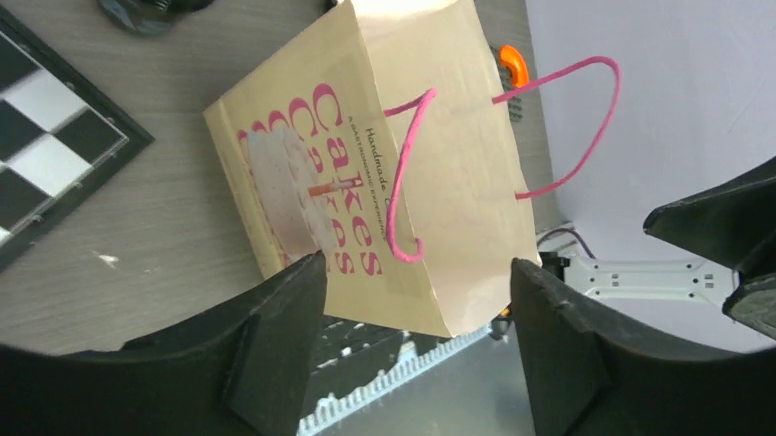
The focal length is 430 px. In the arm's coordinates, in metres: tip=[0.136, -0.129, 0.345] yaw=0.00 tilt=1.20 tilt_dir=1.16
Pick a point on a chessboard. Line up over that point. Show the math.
Chessboard: at (72, 138)
Where the gripper would land: (153, 268)
Offset right in the picture ≈ -0.070 m
Offset up in the picture ≈ 0.102 m
Picture right, in the arm's axes = (cos(yaw), sin(yaw)) = (cos(0.00), sin(0.00)) = (1.000, 0.000)
Picture up, in the arm's axes = (-sin(yaw), cos(yaw)) = (0.000, 1.000)
Move = offset right × picture right + offset up × picture up = -0.070 × (1.000, 0.000) + 0.102 × (0.000, 1.000) = (-0.070, 0.102) m
New position = tip + move = (0.136, -0.129) + (-0.070, 0.102) = (0.066, -0.027) m
Distance to move = √((-0.070)² + 0.102²) = 0.124 m
Already lined up (within 0.02 m)? 0.124 ≥ 0.02, so no
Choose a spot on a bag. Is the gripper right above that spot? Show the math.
Bag: at (298, 91)
Where the gripper would land: (153, 268)
Offset right in the picture ≈ 0.031 m
Offset up in the picture ≈ 0.117 m
Picture right, in the arm's axes = (cos(yaw), sin(yaw)) = (cos(0.00), sin(0.00)) = (1.000, 0.000)
Picture up, in the arm's axes = (-sin(yaw), cos(yaw)) = (0.000, 1.000)
Move = offset right × picture right + offset up × picture up = 0.031 × (1.000, 0.000) + 0.117 × (0.000, 1.000) = (0.031, 0.117) m
New position = tip + move = (0.136, -0.129) + (0.031, 0.117) = (0.167, -0.012) m
Distance to move = √(0.031² + 0.117²) = 0.121 m
Lined up (within 0.02 m)? 0.121 ≥ 0.02, so no
